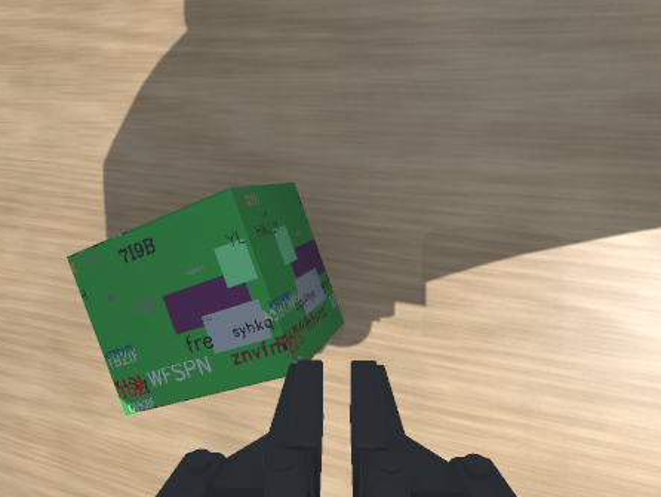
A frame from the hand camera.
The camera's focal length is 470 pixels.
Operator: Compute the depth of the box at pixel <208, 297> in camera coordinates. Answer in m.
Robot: From the look of it, the box at pixel <208, 297> is 0.137 metres from the camera.
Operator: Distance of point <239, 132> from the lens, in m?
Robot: Seen from the camera, point <239, 132> lies at a depth of 0.178 metres.
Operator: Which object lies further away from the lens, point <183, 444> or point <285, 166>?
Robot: Of point <183, 444> and point <285, 166>, the more remote from the camera is point <183, 444>.
